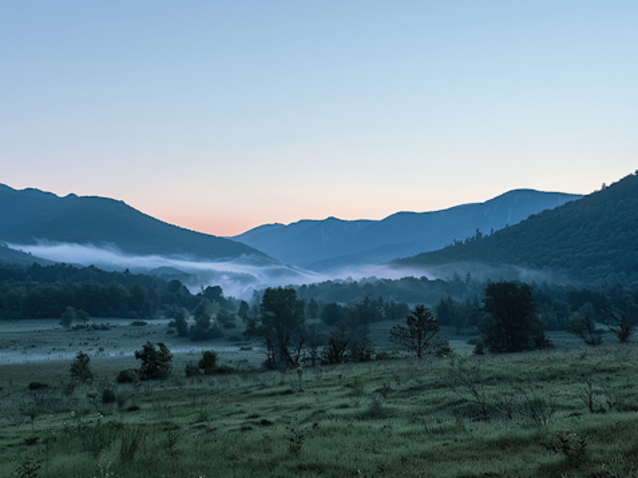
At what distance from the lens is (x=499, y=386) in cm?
2027

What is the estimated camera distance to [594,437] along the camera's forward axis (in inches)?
430

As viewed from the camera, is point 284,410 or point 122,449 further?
point 284,410

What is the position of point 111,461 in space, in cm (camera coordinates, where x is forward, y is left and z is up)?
(1204, 483, -520)

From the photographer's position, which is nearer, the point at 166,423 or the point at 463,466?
the point at 463,466

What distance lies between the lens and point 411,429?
14192mm

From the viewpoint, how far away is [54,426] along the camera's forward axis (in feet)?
61.8

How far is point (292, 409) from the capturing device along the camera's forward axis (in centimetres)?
2016

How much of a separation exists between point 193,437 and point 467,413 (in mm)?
8297

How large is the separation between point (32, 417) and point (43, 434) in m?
4.39

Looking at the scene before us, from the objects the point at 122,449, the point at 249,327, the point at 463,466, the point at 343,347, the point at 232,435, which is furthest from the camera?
the point at 249,327

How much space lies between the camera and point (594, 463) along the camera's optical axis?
9.36 m

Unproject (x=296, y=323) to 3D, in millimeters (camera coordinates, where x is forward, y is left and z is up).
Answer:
(77793, 3413, -12856)

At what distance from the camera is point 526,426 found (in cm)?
1260

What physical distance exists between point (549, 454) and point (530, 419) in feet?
11.1

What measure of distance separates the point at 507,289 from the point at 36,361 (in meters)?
66.3

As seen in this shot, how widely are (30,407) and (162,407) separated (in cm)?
820

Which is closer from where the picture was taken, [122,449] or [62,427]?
[122,449]

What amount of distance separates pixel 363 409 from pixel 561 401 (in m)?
6.31

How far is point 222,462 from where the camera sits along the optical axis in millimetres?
11718

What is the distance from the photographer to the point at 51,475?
11.5 meters

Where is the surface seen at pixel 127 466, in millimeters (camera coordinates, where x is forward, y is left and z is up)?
(11520, 4259, -5092)

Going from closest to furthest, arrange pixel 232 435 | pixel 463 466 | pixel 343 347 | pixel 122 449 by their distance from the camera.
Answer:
pixel 463 466 → pixel 122 449 → pixel 232 435 → pixel 343 347
